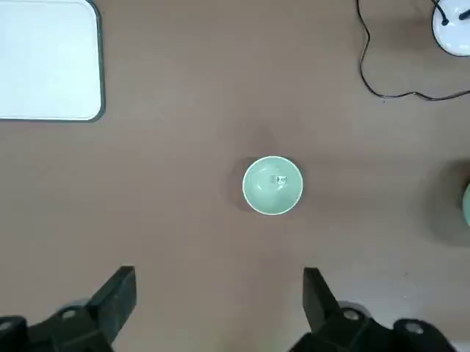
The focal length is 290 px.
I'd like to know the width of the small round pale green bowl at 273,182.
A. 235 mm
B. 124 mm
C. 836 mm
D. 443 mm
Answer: B
